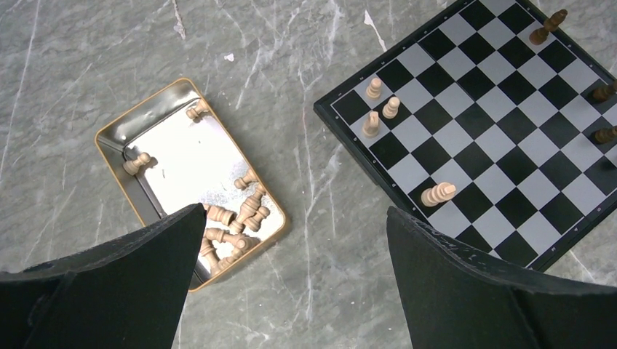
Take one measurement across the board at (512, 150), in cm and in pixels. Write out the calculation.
Real size ≈ 27.9 cm
Opposite edges: (410, 34), (585, 233)
Size in pixels = √((585 - 410)² + (233 - 34)²) = 265 px
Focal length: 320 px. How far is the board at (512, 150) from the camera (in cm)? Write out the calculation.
Depth = focal length · real size / size in pixels = 320 · 27.9 / 265 = 33.7 cm
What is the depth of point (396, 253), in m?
0.132
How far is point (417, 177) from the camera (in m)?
0.329
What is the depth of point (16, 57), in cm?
39.4
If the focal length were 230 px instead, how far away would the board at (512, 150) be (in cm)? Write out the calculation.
Depth = focal length · real size / size in pixels = 230 · 27.9 / 265 = 24.2 cm
